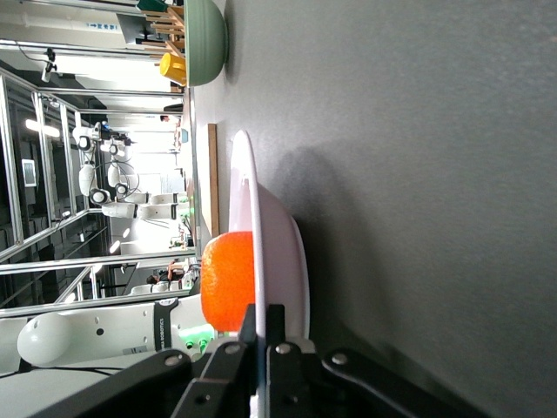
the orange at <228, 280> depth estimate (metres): 0.188
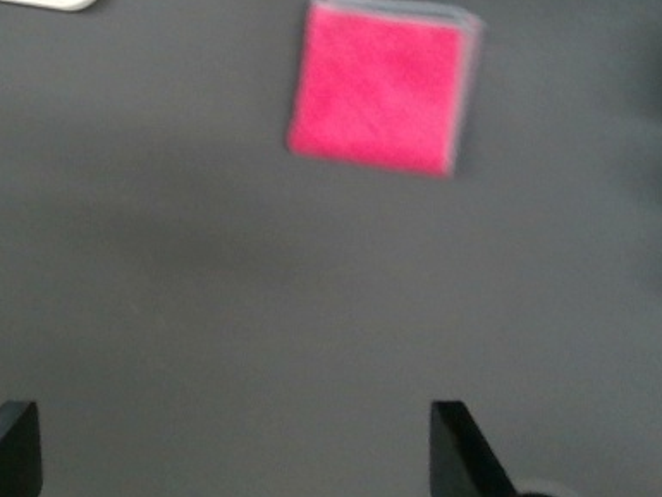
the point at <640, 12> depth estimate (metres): 0.472
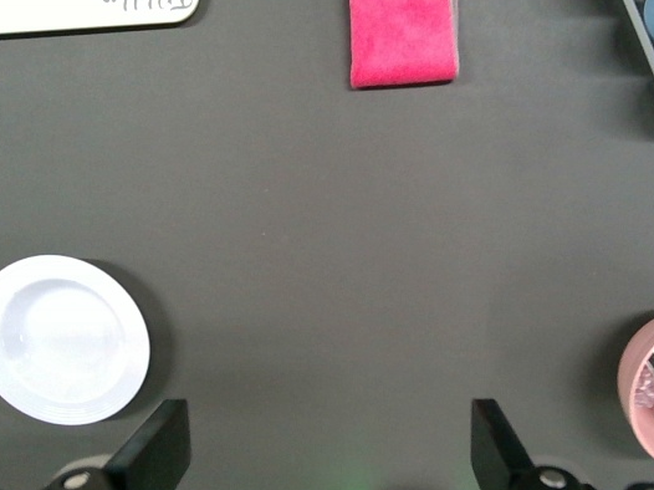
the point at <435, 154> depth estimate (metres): 0.563
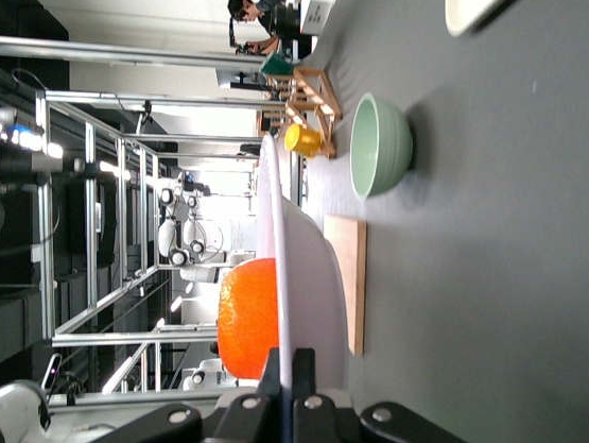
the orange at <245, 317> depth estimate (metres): 0.191
